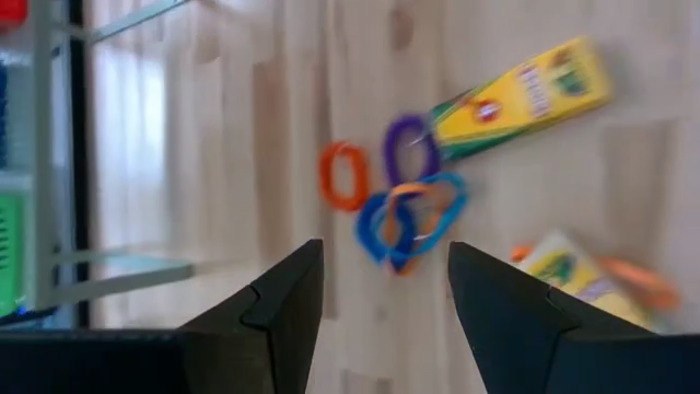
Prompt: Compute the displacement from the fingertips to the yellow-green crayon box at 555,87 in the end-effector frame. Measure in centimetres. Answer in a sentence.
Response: It needs 10.6 cm right, 4.7 cm up and 11.5 cm forward.

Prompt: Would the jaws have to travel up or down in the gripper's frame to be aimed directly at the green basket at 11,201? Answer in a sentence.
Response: In the gripper's own frame, the vertical direction toward the green basket at 11,201 is down.

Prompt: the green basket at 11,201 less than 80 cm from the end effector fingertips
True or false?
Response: true

